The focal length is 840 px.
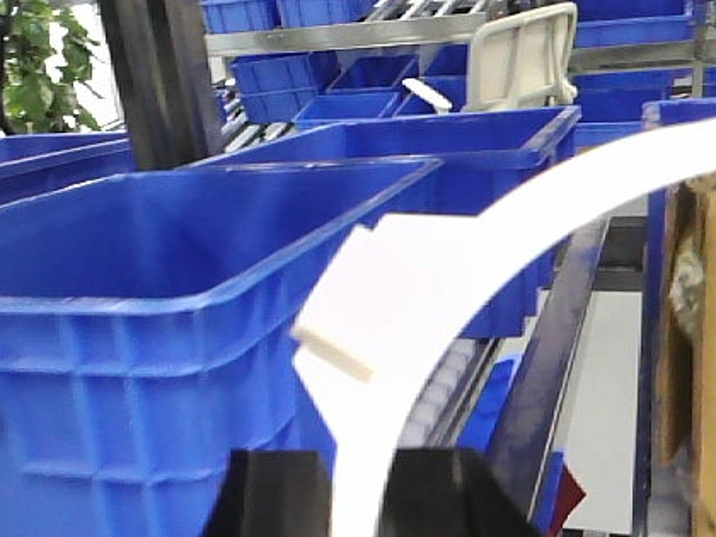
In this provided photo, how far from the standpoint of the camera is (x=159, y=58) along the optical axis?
39.81 inches

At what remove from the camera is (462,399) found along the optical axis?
656 mm

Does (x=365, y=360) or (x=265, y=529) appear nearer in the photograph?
(x=265, y=529)

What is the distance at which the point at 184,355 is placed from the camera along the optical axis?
0.322m

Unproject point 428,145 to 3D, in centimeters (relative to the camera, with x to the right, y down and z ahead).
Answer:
(9.7, -16.8, 116.6)

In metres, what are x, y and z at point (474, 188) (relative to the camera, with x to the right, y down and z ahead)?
(0.098, -0.067, 0.715)

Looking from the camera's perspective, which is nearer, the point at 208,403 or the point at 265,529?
the point at 265,529

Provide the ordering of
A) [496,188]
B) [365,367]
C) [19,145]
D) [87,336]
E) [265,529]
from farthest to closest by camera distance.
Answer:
[19,145] → [496,188] → [87,336] → [365,367] → [265,529]

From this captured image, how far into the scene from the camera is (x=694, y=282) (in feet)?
1.156

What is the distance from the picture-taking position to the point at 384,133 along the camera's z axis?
1184 millimetres

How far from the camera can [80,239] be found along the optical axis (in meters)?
0.738

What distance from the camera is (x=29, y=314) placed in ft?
1.076

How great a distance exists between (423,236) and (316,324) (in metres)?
0.020

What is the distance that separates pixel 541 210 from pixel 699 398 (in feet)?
0.995

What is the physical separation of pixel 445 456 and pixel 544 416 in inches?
19.06

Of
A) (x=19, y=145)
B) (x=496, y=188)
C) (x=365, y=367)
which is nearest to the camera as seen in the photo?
(x=365, y=367)

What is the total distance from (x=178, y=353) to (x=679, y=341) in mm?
233

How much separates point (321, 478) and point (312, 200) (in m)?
0.639

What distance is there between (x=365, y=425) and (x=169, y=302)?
0.740 feet

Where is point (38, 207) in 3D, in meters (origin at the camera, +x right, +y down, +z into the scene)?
(-0.260, -0.050, 0.690)

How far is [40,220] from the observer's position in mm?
689

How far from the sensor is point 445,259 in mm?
106

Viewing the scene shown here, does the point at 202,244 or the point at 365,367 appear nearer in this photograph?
the point at 365,367
